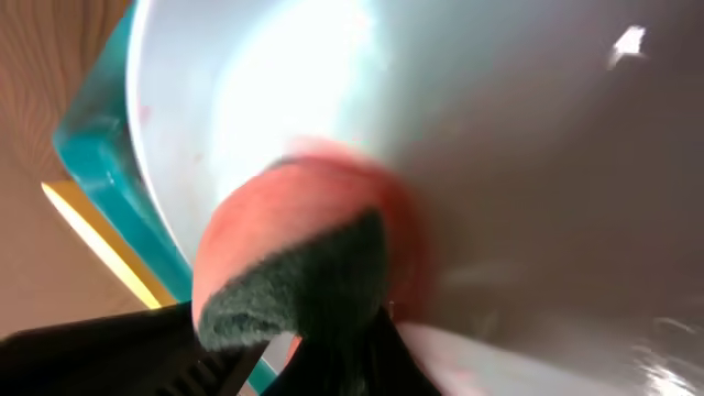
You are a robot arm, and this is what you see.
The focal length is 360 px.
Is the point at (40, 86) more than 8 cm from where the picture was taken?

yes

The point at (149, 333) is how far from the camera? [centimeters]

11.0 cm

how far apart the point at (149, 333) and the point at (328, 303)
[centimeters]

6.4 cm

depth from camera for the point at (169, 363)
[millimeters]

103 mm

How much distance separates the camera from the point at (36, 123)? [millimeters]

236 mm

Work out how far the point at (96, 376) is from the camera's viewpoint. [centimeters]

9.7 cm

